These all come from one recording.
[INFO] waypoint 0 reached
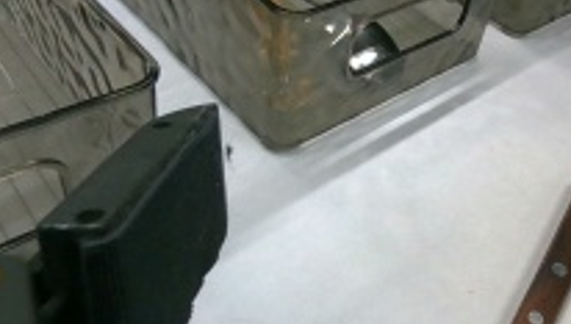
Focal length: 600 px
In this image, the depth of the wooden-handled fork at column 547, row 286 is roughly 22.4 cm.
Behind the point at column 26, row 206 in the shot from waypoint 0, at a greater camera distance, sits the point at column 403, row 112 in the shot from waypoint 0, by 5.1 cm.
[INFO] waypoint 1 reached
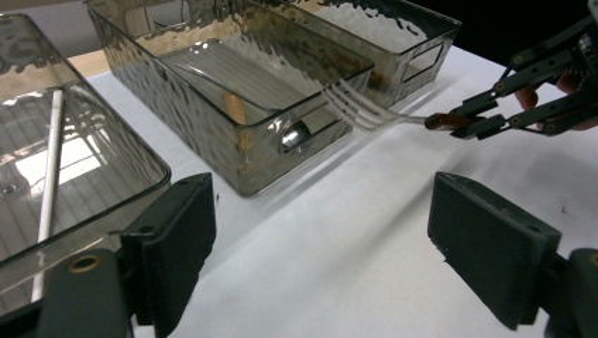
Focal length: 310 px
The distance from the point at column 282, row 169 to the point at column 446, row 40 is 26.6 cm.
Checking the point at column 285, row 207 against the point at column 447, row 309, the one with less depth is the point at column 447, row 309.
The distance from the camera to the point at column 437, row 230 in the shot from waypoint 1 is 9.4 cm.
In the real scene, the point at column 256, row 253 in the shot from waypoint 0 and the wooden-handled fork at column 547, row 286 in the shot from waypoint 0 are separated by 11.3 cm, point to point.
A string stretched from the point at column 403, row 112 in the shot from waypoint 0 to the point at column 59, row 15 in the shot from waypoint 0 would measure 16.1 cm.
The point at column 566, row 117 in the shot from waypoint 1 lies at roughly 21.7 cm from the camera.
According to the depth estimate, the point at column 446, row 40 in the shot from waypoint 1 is 36.5 cm from the camera.
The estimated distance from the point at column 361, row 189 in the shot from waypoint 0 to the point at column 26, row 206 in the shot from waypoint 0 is 13.2 cm.
